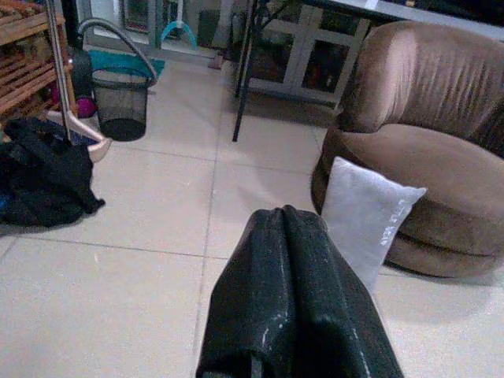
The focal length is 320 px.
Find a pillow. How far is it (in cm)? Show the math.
Pixel: (366, 220)
Edge pixels: (325, 201), (393, 238)
Span in pixels = √((393 − 325)² + (238 − 201)²) = 77 px
Actual span ≈ 21.4 cm
Distance from the camera = focal length × actual span ÷ span in pixels = 320 × 21.4 ÷ 77 = 88.9 cm
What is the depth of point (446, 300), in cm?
106.3
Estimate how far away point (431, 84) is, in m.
1.194
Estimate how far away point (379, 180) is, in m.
0.888
